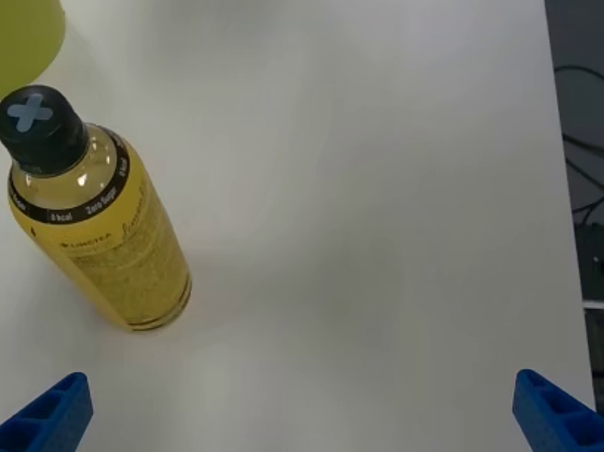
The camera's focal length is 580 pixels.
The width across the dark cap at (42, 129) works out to 2.9 cm.
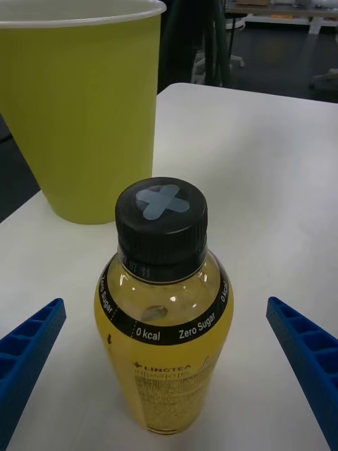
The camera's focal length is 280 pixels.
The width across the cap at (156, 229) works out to 2.8 cm.
